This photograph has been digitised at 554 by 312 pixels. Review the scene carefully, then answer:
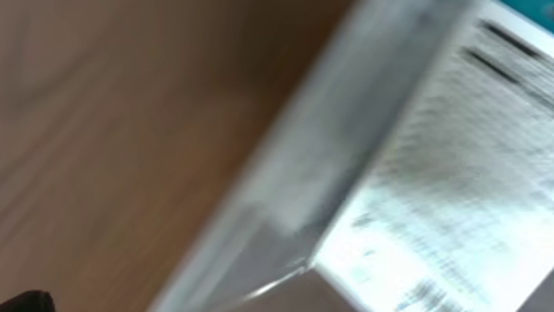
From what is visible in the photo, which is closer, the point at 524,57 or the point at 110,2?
the point at 524,57

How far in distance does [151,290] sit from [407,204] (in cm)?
17.4

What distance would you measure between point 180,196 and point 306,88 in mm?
96

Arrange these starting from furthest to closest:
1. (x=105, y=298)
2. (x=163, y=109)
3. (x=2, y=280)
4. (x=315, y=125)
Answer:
(x=2, y=280)
(x=105, y=298)
(x=163, y=109)
(x=315, y=125)

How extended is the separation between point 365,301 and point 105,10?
229 mm

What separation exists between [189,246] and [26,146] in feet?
0.442

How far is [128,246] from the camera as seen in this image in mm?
320

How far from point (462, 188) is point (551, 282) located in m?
0.069

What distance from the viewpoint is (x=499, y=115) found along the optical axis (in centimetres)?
17.8

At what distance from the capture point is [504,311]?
0.184 metres

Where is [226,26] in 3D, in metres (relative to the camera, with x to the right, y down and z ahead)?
(-0.026, -0.070, 0.287)

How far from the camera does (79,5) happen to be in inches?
13.11

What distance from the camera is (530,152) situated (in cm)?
17.3

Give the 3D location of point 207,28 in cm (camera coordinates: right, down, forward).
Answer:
(-3.7, -7.0, 29.2)

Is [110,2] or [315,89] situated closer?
[315,89]

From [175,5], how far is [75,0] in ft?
0.243

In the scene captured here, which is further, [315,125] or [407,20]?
[315,125]

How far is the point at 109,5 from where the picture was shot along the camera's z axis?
0.323 metres

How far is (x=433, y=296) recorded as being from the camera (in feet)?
0.650

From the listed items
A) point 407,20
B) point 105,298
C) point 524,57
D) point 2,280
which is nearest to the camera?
point 524,57

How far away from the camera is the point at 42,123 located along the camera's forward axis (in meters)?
0.349

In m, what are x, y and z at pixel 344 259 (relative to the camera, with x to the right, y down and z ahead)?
(0.029, 0.043, 0.218)

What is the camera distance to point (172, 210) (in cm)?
30.6
